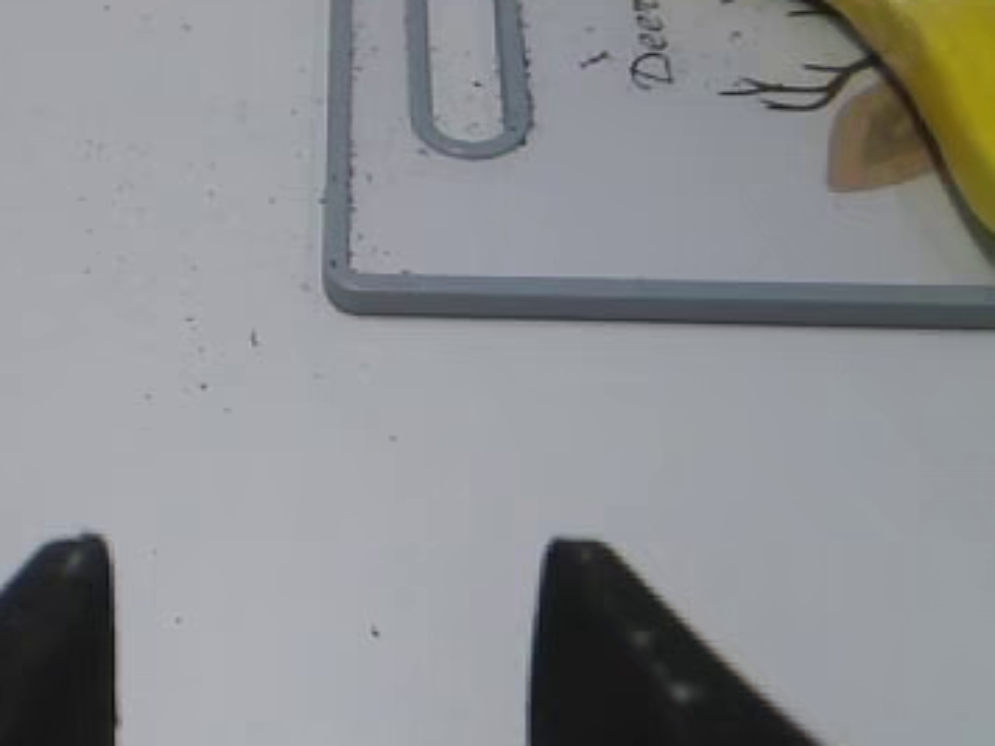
How far do the fingertips need to slide left or right to match up with the board at (683, 250)? 11.1 centimeters to the right
Teleop check — nudging the hand 10 centimeters forward, would it still be short of the board at (683, 250)? True or false? true
